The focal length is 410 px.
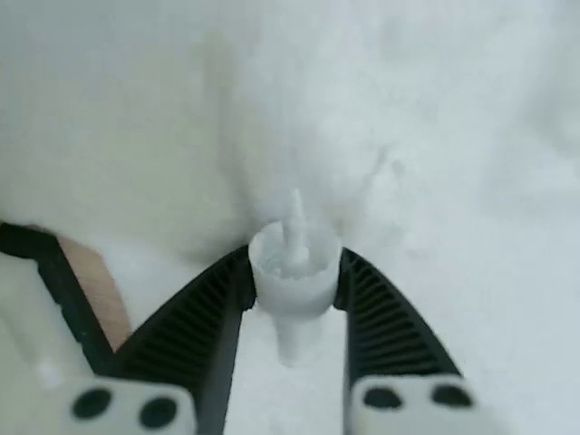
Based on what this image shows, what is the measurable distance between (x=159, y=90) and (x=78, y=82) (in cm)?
2.1

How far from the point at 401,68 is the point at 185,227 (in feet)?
0.27

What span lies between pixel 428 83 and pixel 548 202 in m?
0.06

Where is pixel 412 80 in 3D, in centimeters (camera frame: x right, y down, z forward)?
(3.2, -3.8, 11.4)

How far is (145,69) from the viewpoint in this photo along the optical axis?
0.11 metres

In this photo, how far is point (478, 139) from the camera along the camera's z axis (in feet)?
0.41

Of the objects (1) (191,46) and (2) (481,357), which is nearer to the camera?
(1) (191,46)

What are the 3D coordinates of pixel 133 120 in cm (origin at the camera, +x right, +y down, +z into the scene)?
(-4.6, -2.7, 11.5)

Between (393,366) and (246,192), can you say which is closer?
(393,366)

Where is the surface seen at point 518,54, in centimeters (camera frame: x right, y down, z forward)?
(6.1, -4.5, 11.3)

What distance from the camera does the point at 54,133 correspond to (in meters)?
0.12

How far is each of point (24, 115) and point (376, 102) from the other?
0.320 feet

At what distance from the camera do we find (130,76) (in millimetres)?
109

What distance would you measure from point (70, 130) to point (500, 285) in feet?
0.50

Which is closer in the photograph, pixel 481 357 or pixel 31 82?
pixel 31 82

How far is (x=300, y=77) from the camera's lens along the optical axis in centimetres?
11.1

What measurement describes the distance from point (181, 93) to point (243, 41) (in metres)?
0.02

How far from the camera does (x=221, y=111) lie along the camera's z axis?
4.50 inches

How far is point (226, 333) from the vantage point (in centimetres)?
10.1

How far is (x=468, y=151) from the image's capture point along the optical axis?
0.12 metres

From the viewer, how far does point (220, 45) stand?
0.11 m
